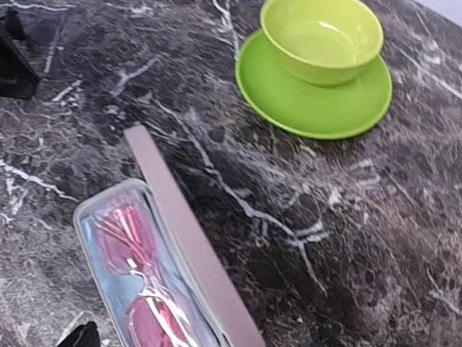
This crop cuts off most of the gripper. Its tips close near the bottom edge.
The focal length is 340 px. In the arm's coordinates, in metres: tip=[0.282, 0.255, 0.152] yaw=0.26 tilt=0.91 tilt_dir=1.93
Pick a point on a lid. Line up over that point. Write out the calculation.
Lid: pixel (236, 324)
Going straight down, the gripper lands at: (223, 334)
Offset right in the picture ≈ 0.010 m
Offset up in the picture ≈ 0.007 m
Picture right, in the arm's axes = (cos(yaw), sin(yaw)) = (cos(0.26), sin(0.26)) = (0.966, 0.257)
Picture up, in the arm's axes = (-sin(yaw), cos(yaw)) = (-0.257, 0.966)
Move = offset right × picture right + offset up × picture up = 0.010 × (0.966, 0.257) + 0.007 × (-0.257, 0.966) = (0.008, 0.009) m
New position = tip + move = (0.282, 0.255) + (0.008, 0.009) = (0.290, 0.264) m
Distance to move = √(0.008² + 0.009²) = 0.012 m
Lined up already (within 0.02 m)? 0.012 < 0.02, so yes
